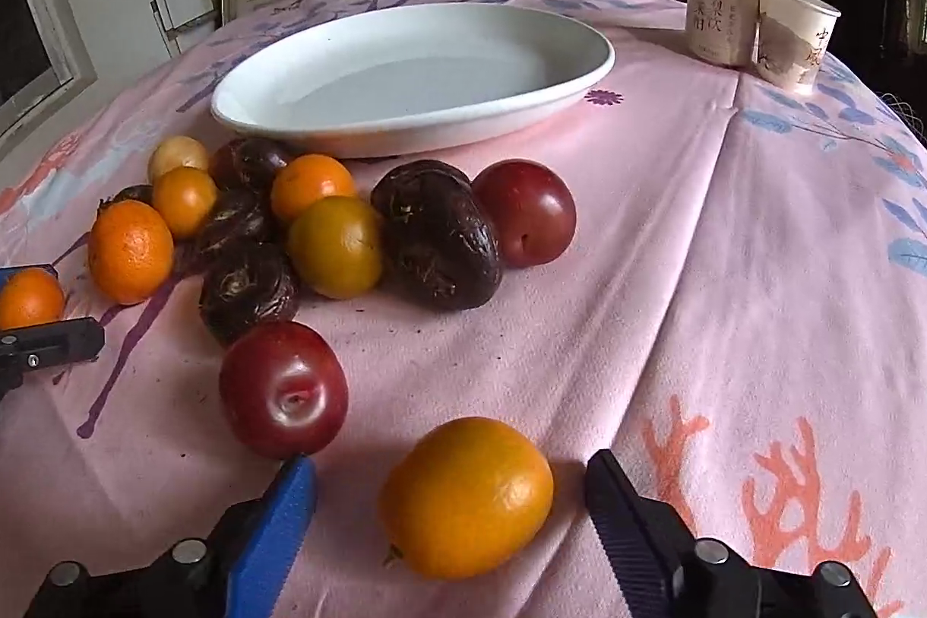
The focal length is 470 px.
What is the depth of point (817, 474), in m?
0.11
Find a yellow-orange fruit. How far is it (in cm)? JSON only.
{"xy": [466, 495], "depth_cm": 9.5}
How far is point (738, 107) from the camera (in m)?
0.25
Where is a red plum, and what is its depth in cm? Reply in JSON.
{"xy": [283, 387], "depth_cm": 11.4}
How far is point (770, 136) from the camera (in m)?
0.22
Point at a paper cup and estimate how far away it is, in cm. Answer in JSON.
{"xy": [795, 36], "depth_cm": 23.0}
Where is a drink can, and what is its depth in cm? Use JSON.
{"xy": [719, 14], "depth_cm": 26.7}
